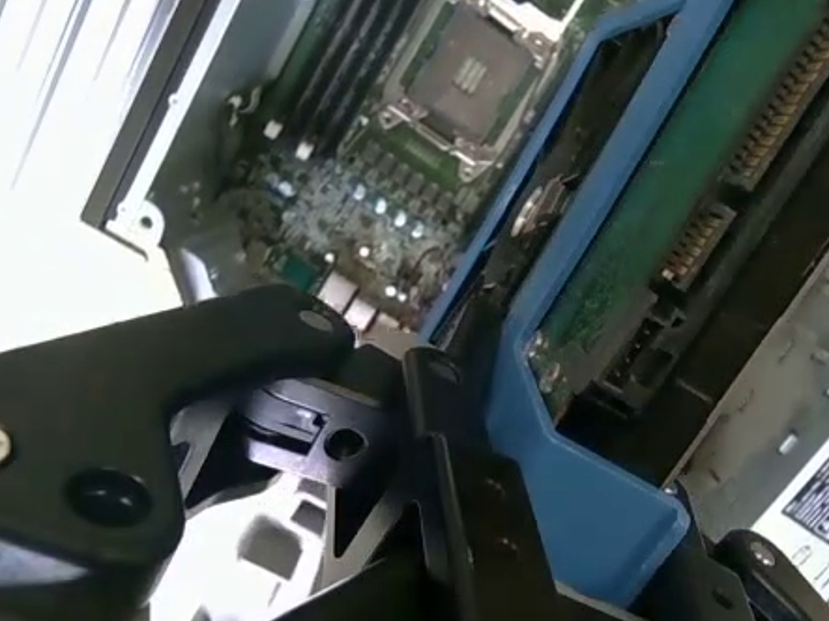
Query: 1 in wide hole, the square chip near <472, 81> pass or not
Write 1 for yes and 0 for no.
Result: 0
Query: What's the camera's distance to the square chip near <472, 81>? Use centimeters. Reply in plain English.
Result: From where the picture was taken, the square chip near <472, 81> is about 43.8 cm away.
